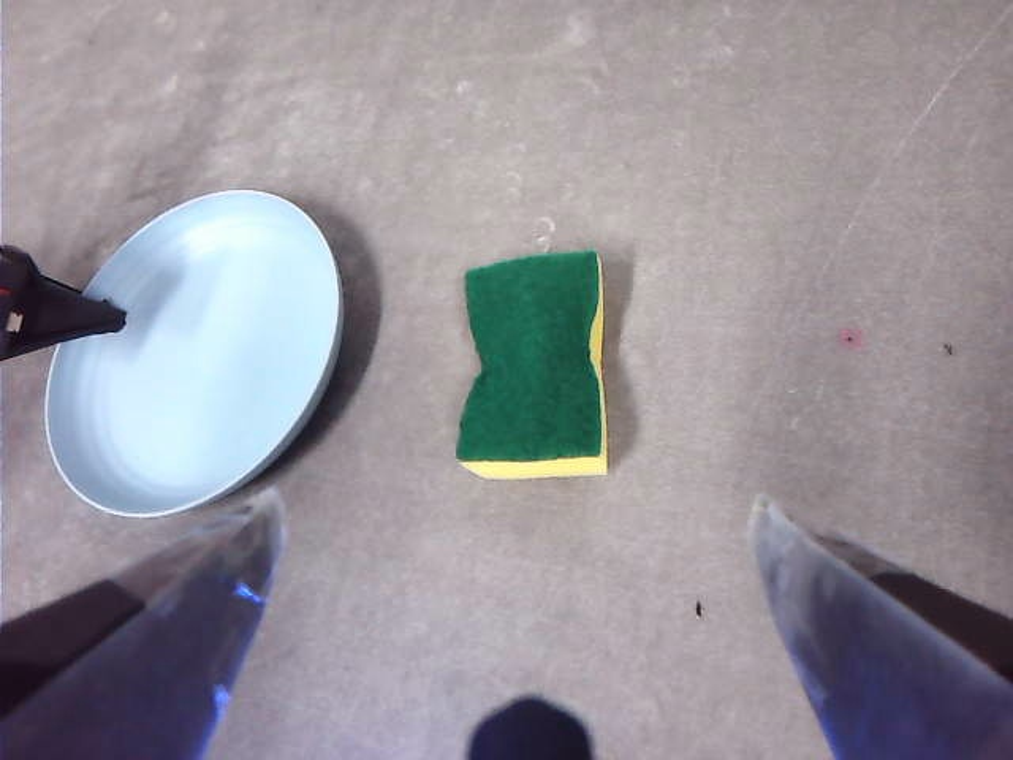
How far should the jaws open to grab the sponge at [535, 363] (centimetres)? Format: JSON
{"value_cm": 5.8}

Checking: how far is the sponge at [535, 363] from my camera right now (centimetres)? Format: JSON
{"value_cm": 31.8}

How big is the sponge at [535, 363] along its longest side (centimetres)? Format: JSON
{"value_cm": 10.2}

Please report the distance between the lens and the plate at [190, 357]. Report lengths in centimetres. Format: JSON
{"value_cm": 42.9}

